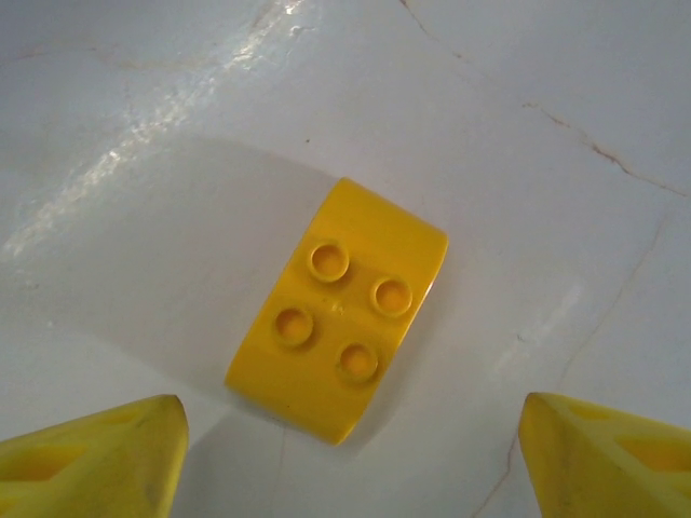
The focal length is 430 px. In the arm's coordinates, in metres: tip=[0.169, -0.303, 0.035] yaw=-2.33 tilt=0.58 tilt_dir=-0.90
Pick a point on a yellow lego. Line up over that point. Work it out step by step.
Yellow lego: at (313, 358)
Spot straight below the gripper: (352, 415)
Offset right in the image ≈ -0.009 m
Offset up in the image ≈ 0.012 m
Image right, in the arm's axes = (cos(yaw), sin(yaw)) = (cos(-2.33), sin(-2.33)) = (-0.688, -0.725)
Image up, in the arm's axes = (-sin(yaw), cos(yaw)) = (0.725, -0.688)
Move = offset right × image right + offset up × image up = -0.009 × (-0.688, -0.725) + 0.012 × (0.725, -0.688) = (0.015, -0.002) m
New position = tip + move = (0.169, -0.303) + (0.015, -0.002) = (0.184, -0.305) m
Distance to move = √(0.015² + (-0.002)²) = 0.015 m
Lined up already (within 0.02 m)? 0.015 < 0.02, so yes
